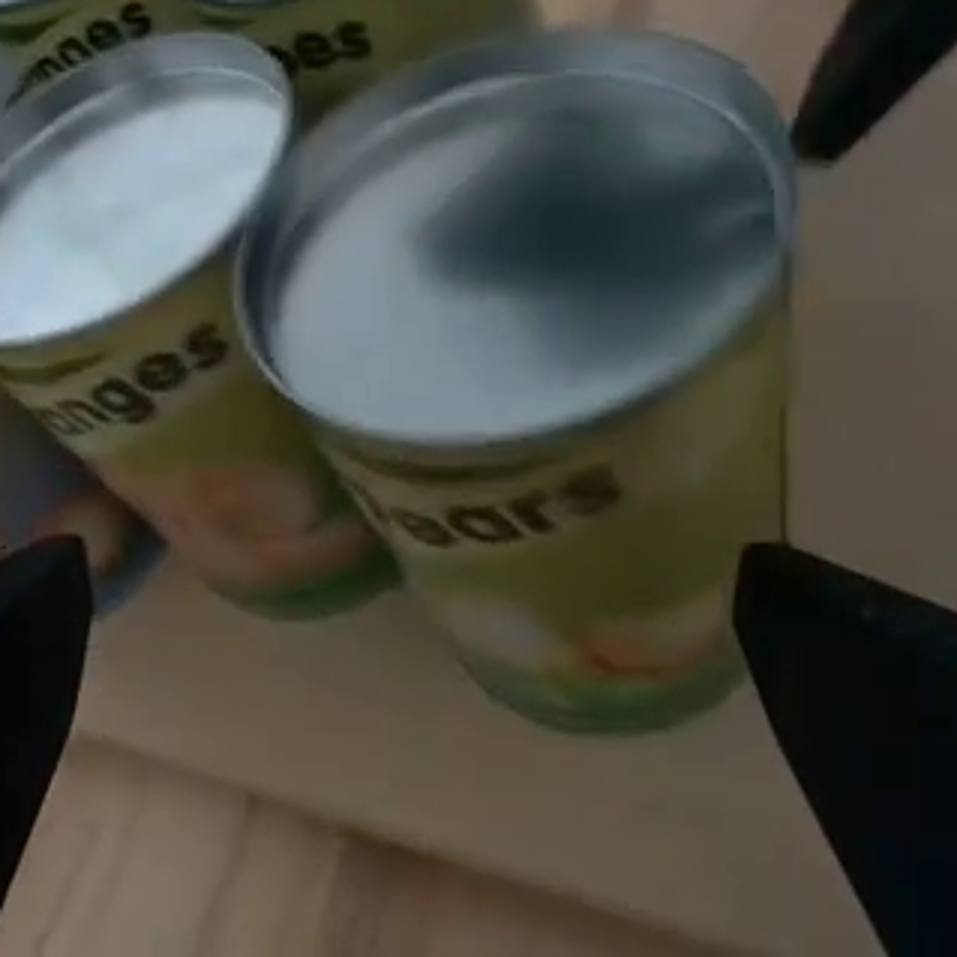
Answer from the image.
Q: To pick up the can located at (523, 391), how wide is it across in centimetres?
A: 6.0 cm
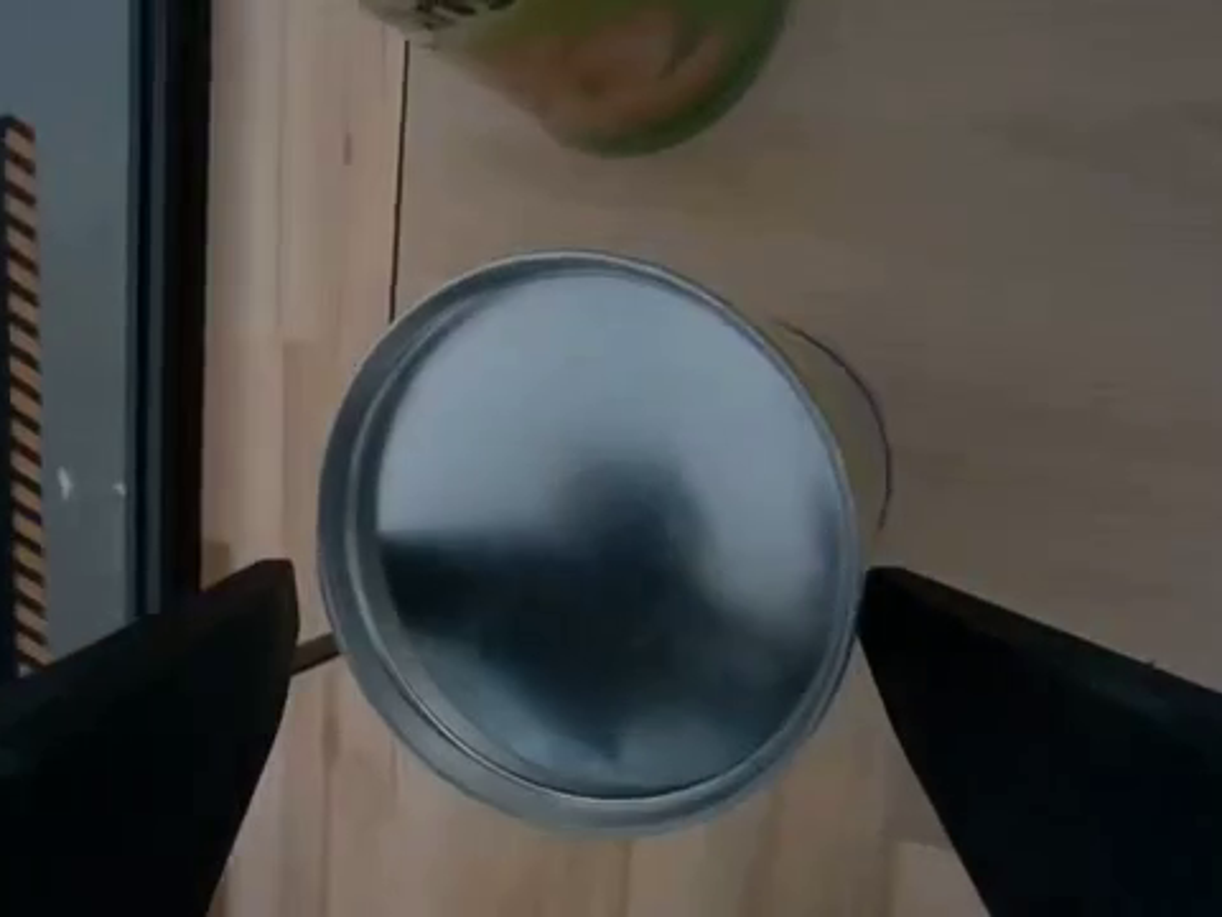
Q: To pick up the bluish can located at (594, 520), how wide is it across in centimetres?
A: 7.3 cm
